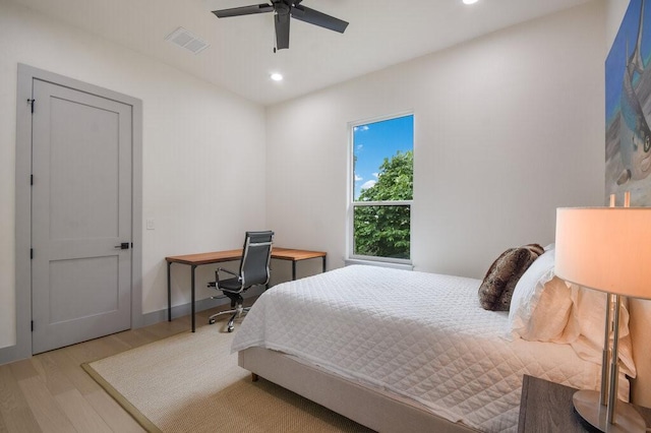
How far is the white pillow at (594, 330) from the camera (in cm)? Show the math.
Edge pixels: (566, 283), (634, 377)
Real size: about 48.8 cm
Apparent size = sqrt((634 - 566)^2 + (377 - 283)^2) = 116 px
Focal length: about 300 px
Distance = focal length * real size / apparent size = 300 * 48.8 / 116 = 126.2 cm
